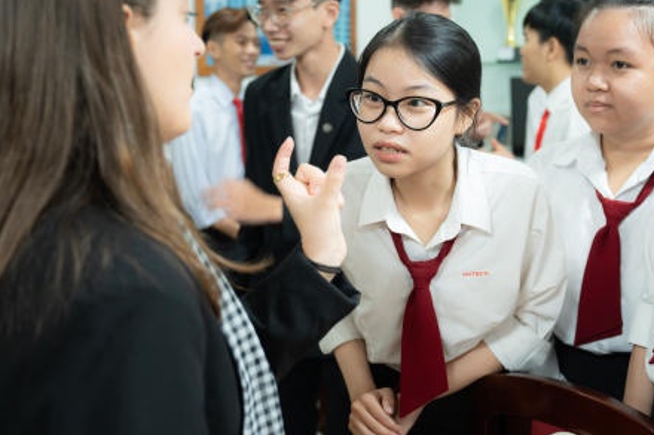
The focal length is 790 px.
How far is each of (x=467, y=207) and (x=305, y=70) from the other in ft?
4.04

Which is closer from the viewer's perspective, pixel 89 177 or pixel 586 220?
pixel 89 177

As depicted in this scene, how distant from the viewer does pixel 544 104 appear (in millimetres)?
3354

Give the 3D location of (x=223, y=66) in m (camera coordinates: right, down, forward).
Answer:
(-0.55, -0.81, 4.24)

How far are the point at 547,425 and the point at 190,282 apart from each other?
2.70 feet

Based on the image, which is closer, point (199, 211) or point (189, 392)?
point (189, 392)

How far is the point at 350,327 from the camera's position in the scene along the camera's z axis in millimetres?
1730

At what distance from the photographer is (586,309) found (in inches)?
68.8

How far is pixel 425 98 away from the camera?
1545 millimetres

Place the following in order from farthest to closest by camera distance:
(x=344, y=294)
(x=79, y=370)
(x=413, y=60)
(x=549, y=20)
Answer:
(x=549, y=20) > (x=413, y=60) > (x=344, y=294) > (x=79, y=370)

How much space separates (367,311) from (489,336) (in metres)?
0.27

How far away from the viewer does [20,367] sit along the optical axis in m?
0.72

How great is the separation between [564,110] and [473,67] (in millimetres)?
1257

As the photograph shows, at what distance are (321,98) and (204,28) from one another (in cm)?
198

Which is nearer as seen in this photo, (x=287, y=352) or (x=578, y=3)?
(x=287, y=352)

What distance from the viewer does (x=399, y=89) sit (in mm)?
1557

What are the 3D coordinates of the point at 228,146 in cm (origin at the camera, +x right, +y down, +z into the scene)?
(-45, -33, 363)

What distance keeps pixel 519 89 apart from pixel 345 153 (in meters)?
3.23

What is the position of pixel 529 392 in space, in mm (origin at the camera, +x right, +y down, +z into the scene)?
(348, 301, 1336)

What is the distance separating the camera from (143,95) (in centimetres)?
79

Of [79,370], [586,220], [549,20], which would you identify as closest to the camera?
[79,370]

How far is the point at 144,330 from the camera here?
0.69 m

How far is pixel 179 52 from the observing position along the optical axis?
0.87 metres
